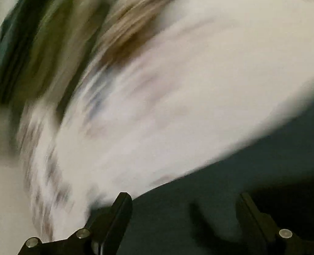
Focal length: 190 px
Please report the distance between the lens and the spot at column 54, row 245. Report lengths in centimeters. Roughly 6.4 centimeters from the viewpoint.
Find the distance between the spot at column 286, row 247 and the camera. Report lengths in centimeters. Roughly 4.8 centimeters.
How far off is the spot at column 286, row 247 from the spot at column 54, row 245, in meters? About 0.100 meters, straight-line.
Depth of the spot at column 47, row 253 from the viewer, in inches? About 2.3 inches.
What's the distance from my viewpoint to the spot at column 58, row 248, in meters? It's about 0.062 meters away.
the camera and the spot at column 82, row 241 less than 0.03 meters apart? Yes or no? No
